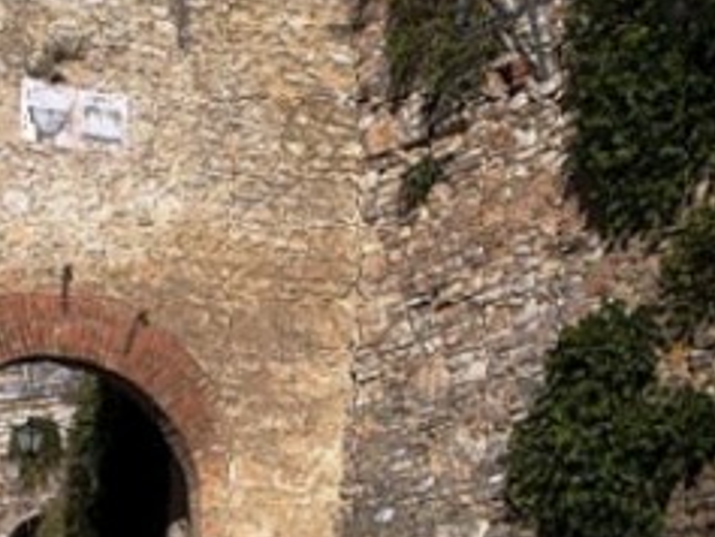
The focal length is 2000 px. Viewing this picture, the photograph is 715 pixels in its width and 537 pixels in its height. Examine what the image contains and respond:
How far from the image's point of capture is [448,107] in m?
13.2

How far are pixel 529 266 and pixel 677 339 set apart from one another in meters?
1.47

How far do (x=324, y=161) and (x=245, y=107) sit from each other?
0.65 m

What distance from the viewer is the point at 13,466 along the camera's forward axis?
2635 centimetres

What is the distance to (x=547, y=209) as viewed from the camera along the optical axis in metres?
12.2

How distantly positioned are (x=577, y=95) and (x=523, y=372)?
170cm

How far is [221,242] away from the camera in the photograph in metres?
13.2

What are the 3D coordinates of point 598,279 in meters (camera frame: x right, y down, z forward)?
(1.40, 0.06, 11.68)

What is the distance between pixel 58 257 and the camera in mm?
12720

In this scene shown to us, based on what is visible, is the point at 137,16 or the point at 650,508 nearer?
the point at 650,508

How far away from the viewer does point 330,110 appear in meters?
13.8

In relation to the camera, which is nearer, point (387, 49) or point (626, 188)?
point (626, 188)

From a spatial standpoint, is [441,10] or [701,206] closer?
[701,206]

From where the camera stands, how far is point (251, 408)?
1293cm

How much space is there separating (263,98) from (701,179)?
3.60 m

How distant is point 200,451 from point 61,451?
43.6ft

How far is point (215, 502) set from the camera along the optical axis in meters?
12.7

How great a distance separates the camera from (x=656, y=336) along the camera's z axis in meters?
11.1

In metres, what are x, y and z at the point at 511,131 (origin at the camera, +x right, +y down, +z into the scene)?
(0.96, -0.86, 12.63)

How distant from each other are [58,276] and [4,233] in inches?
17.1

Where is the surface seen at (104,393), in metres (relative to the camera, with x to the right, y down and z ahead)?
(-2.15, 1.06, 16.89)
